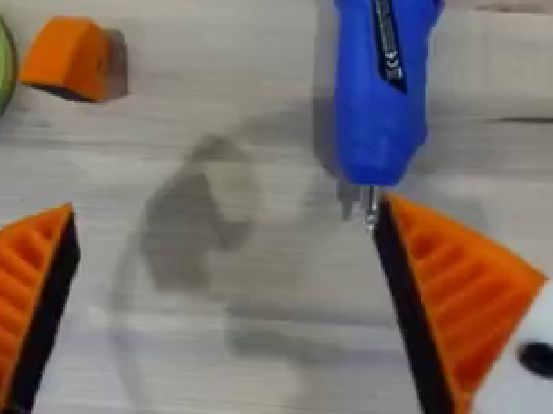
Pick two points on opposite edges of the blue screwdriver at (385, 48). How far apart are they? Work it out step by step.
Physical size ≈ 4.4 cm
Opposite edges: (338, 48), (427, 48)
Size in pixels = 427 − 338 = 89 px
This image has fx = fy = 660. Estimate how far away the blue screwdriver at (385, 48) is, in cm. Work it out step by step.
Depth = focal length × physical size / size in pixels = 660 × 4.4 / 89 = 32.6 cm
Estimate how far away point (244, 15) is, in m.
0.370
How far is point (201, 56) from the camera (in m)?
0.371
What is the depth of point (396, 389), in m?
0.373
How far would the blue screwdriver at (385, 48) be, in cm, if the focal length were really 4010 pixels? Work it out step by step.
Depth = focal length × physical size / size in pixels = 4010 × 4.4 / 89 = 198.2 cm
